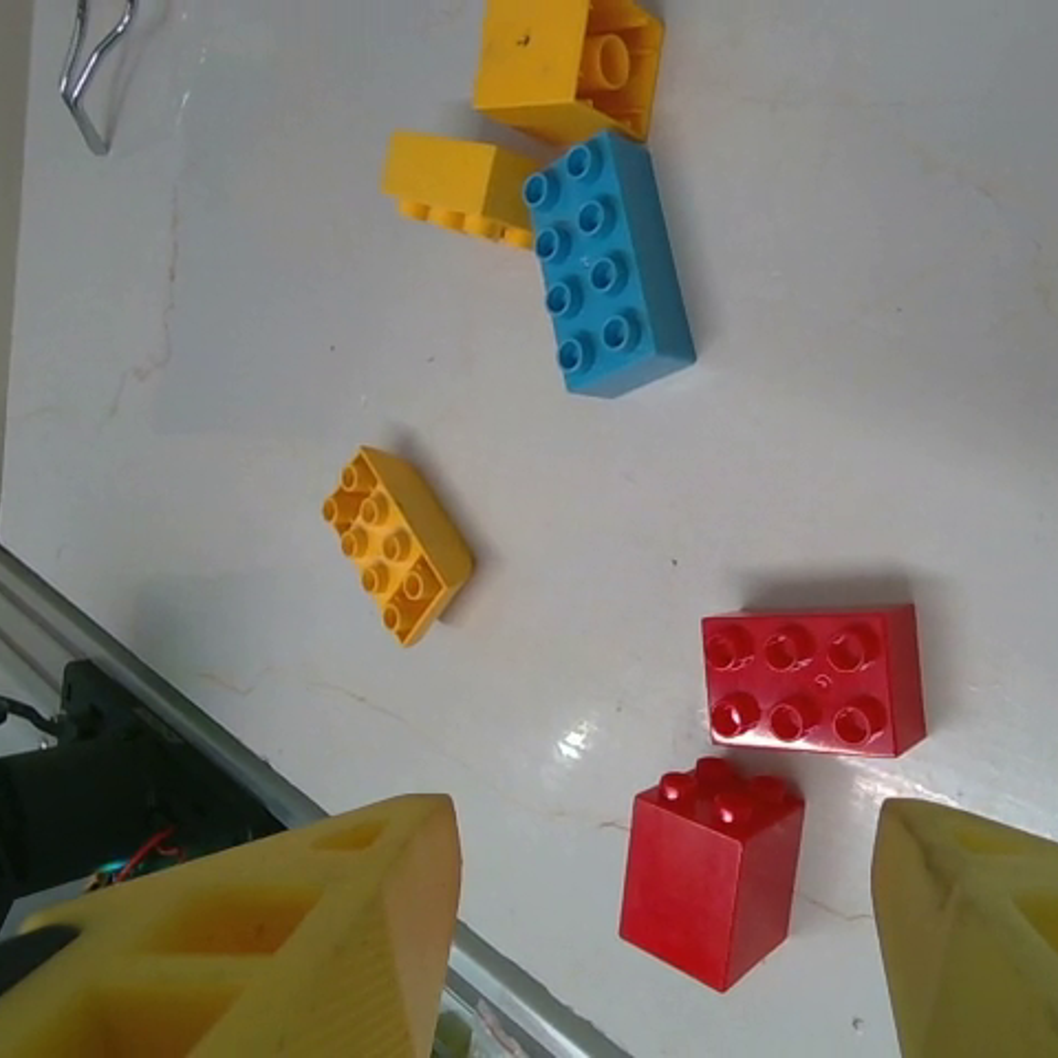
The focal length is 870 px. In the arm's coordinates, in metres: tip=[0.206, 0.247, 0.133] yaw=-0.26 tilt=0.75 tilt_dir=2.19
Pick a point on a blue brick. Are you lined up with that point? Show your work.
Blue brick: pixel (598, 214)
Going straight down, the gripper lands at: (982, 675)
Offset right in the image ≈ -0.095 m
Offset up in the image ≈ 0.115 m
Image right, in the arm's axes = (cos(yaw), sin(yaw)) = (cos(-0.26), sin(-0.26)) = (0.966, -0.257)
Image up, in the arm's axes = (-sin(yaw), cos(yaw)) = (0.257, 0.966)
Move = offset right × image right + offset up × image up = -0.095 × (0.966, -0.257) + 0.115 × (0.257, 0.966) = (-0.062, 0.136) m
New position = tip + move = (0.206, 0.247) + (-0.062, 0.136) = (0.144, 0.383) m
Distance to move = √((-0.062)² + 0.136²) = 0.149 m
Lined up (within 0.02 m)? 0.149 ≥ 0.02, so no
